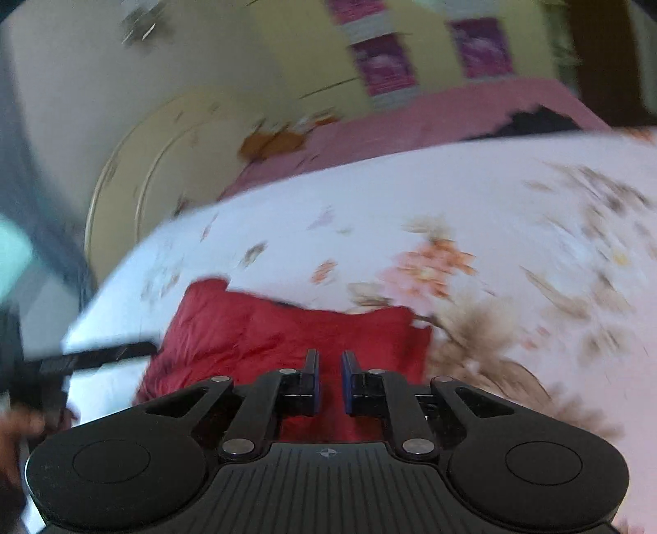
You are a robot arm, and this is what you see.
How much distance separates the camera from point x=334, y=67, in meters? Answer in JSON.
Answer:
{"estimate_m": 1.97}
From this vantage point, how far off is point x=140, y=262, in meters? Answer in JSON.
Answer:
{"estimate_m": 0.68}
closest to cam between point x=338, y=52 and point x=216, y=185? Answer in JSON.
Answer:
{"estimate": "point x=216, y=185"}
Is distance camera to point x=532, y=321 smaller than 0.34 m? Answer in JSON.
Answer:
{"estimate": true}
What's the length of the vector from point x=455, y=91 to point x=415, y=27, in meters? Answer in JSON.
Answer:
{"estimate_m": 0.70}
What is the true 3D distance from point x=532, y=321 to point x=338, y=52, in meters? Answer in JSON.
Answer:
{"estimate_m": 2.45}
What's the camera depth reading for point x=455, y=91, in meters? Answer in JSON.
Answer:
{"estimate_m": 1.45}
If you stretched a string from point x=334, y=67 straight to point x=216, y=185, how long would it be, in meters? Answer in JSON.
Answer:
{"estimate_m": 1.40}
